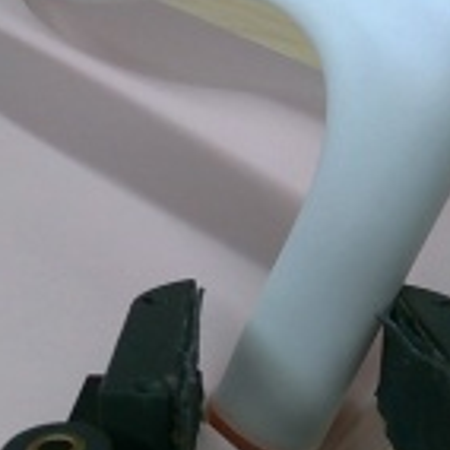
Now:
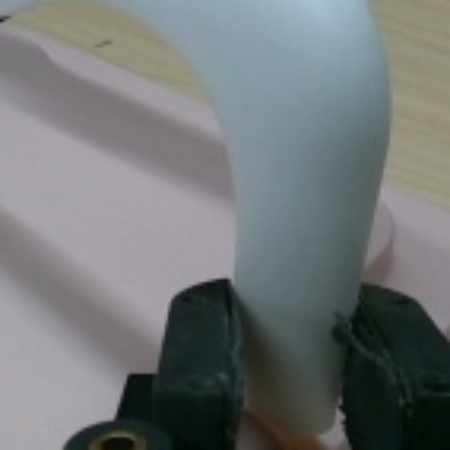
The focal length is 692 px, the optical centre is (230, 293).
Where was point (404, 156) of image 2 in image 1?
hidden
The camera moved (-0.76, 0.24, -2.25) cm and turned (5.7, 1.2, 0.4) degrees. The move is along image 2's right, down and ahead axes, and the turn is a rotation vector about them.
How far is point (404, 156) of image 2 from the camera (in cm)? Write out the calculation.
In image 1: hidden, so can't triangulate
Depth by eye ≈ 39.2 cm
